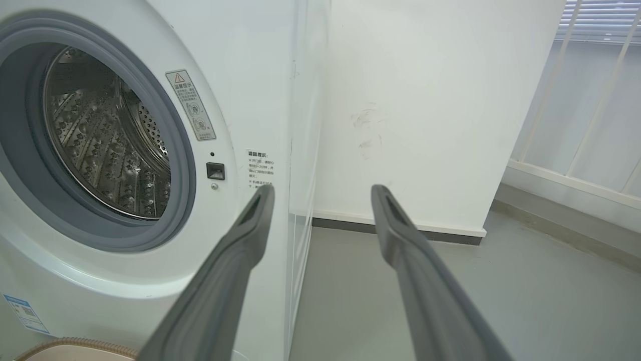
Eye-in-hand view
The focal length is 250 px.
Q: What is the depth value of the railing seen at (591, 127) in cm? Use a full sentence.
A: The camera is separated from the railing seen at (591, 127) by 108.9cm.
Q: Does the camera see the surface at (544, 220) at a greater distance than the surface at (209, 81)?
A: yep
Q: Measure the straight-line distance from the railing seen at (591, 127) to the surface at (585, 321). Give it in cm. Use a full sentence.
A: The 3D distance between the railing seen at (591, 127) and the surface at (585, 321) comes to 91.3cm.
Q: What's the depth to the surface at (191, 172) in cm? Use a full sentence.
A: The surface at (191, 172) sits 32.7cm from the camera.
